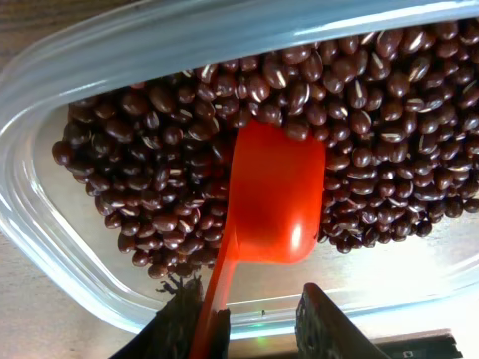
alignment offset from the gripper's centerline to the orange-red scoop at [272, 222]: 5 mm to the right, 20 mm up
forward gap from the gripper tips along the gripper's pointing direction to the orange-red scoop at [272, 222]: 9 mm
